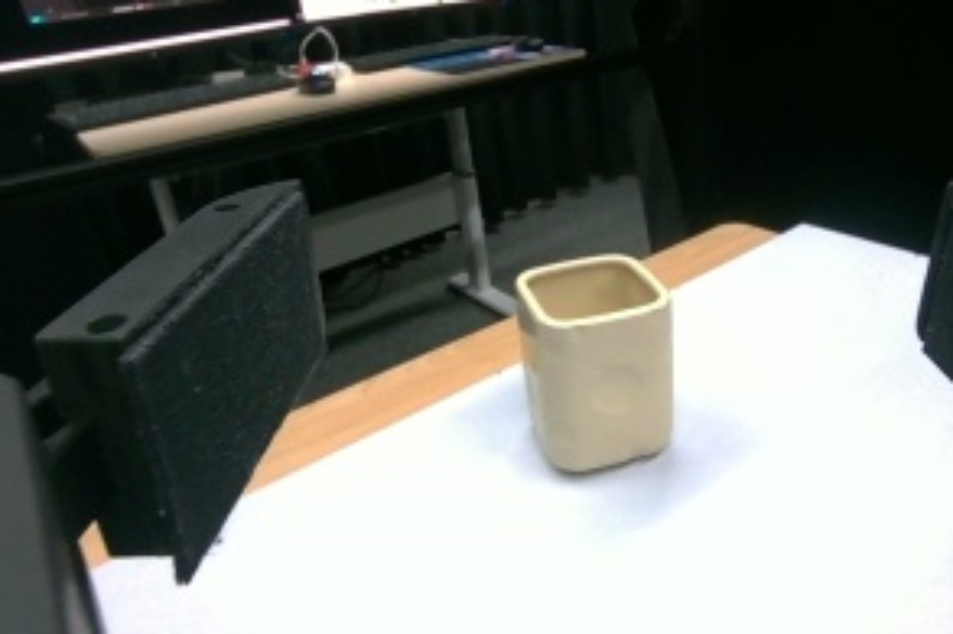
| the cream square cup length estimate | 13 centimetres |
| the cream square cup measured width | 9 centimetres |
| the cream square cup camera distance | 39 centimetres |
